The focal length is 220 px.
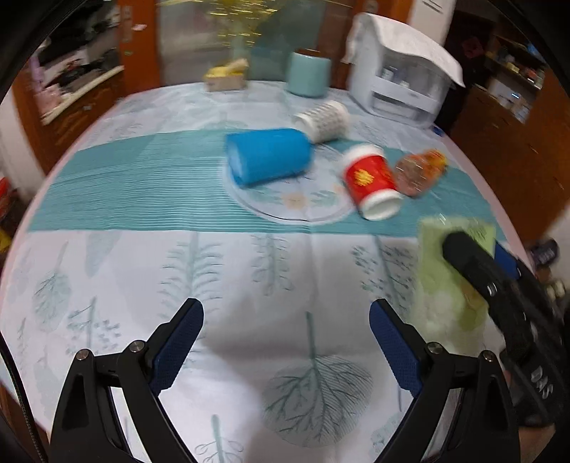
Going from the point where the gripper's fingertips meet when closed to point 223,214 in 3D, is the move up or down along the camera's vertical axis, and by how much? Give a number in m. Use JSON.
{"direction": "up", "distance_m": 0.065}

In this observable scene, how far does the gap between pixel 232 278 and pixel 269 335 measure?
6.3cm

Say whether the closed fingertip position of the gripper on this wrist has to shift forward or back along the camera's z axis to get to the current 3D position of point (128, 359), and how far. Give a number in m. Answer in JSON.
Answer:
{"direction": "back", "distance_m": 0.073}

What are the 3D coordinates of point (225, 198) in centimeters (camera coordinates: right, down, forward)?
(-6.9, -5.1, 25.4)

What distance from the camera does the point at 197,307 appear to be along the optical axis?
10.5cm

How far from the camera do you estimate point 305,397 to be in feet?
0.483

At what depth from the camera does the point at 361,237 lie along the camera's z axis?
24.7 cm

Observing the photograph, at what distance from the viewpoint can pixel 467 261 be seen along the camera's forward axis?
0.269 ft

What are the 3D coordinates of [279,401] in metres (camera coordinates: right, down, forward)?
(-0.003, 0.130, 0.144)

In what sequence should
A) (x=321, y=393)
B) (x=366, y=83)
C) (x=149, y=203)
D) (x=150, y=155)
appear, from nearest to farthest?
(x=321, y=393), (x=149, y=203), (x=150, y=155), (x=366, y=83)

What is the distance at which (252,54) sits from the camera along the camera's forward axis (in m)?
0.500

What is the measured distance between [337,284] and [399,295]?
0.075 meters

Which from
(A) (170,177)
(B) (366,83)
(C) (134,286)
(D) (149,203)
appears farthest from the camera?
(B) (366,83)

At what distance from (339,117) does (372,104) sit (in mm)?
265

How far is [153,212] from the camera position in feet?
0.759

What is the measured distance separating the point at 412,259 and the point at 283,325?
0.579 ft

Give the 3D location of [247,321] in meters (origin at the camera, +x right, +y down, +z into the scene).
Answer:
(-0.031, 0.069, 0.180)

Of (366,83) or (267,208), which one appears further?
(366,83)

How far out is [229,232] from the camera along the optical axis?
0.751 feet

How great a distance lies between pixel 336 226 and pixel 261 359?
0.546ft

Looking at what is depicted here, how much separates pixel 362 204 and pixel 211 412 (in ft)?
0.861

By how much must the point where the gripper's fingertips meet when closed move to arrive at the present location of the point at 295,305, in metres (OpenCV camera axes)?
(0.011, 0.023, 0.063)

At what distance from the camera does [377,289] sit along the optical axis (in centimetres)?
21.2

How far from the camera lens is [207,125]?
0.352m

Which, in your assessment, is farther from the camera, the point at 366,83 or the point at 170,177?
the point at 366,83

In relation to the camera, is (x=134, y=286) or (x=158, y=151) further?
(x=158, y=151)

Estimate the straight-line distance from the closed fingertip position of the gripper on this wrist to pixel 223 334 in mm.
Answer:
78
